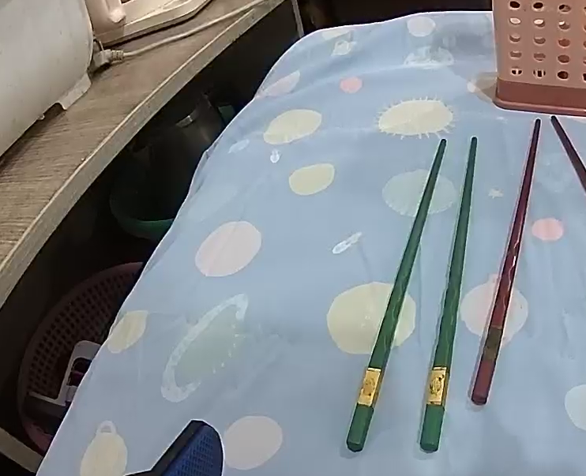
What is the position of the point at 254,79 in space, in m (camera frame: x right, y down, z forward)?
(-0.075, -0.270, 0.807)

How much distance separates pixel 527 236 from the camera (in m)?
0.26

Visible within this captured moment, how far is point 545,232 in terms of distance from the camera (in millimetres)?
255

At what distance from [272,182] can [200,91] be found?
420 mm

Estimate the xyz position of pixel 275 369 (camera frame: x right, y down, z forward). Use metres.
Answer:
(-0.010, 0.065, 0.241)

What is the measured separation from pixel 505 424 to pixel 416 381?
0.05m

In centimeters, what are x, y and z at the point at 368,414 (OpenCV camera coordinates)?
(3.2, 7.8, 20.5)

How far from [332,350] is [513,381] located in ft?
0.30

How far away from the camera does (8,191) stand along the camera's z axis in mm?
383

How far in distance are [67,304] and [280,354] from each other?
529 millimetres

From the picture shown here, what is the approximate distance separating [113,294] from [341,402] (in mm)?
539

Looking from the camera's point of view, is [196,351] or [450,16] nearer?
[196,351]

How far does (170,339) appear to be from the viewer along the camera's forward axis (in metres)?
0.28

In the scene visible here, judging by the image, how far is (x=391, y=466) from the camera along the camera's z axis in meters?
0.18

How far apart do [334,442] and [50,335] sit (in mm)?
573

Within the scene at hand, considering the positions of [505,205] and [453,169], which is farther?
[453,169]

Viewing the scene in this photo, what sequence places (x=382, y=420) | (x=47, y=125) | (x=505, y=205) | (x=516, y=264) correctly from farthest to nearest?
(x=47, y=125), (x=505, y=205), (x=516, y=264), (x=382, y=420)

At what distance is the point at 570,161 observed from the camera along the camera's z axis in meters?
0.29

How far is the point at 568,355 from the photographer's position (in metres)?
0.20

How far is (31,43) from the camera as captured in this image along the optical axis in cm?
40.3

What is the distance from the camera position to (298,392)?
0.745 feet

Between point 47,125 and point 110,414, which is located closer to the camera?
point 110,414

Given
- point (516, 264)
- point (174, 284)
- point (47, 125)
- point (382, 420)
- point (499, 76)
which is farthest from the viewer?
point (47, 125)
